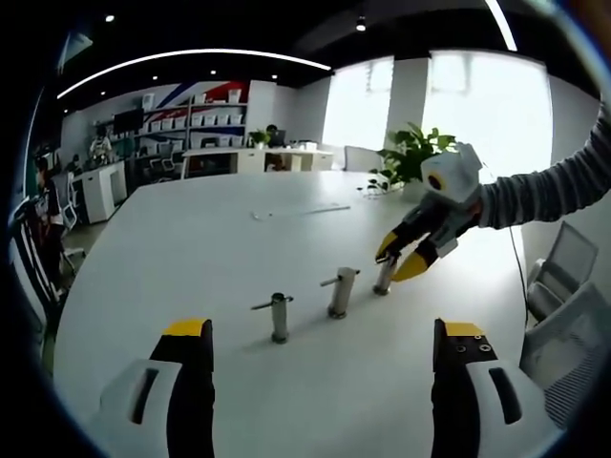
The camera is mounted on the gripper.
What's the distance between the potted plant at (415, 154) and the spot at (326, 198)?

18.1 inches

Between the potted plant at (415, 154) and the spot at (217, 204), which is at greater depth?

the potted plant at (415, 154)

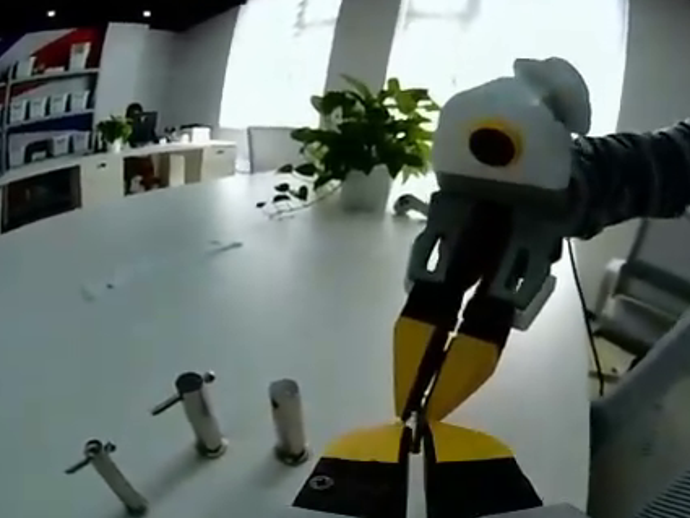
What's the distance between the pins at (200, 414) and the spot at (242, 129)?

168.2 inches

Between the spot at (315, 448) and the spot at (457, 90), which is at greater depth?

the spot at (457, 90)

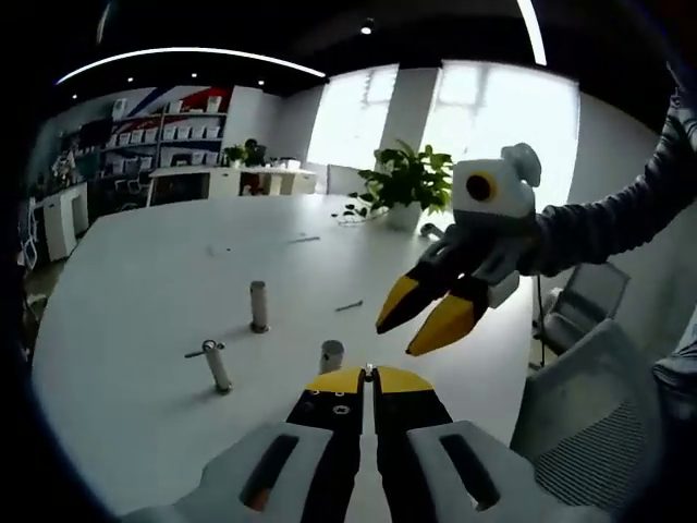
What's the distance between the spot at (490, 409) and the loose cotter pin at (349, 306)?

10.3 inches

Between the loose cotter pin at (349, 306) and the spot at (408, 124), which is at greater depth?

the spot at (408, 124)

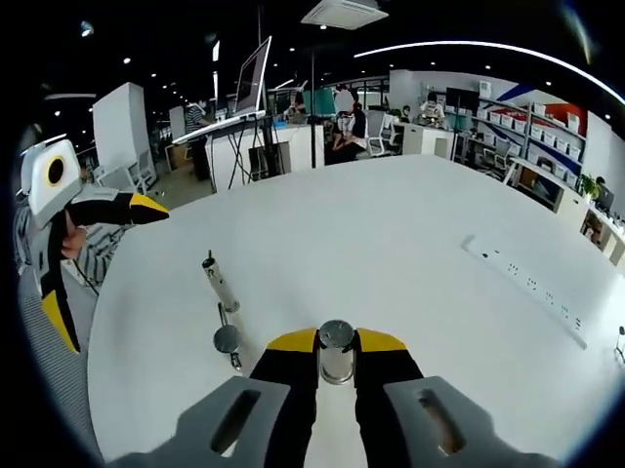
What's the distance between the spot at (404, 85) and the spot at (202, 256)?

239.6 inches

Between the spot at (338, 145) and the spot at (202, 256), which is at greater depth?

the spot at (338, 145)

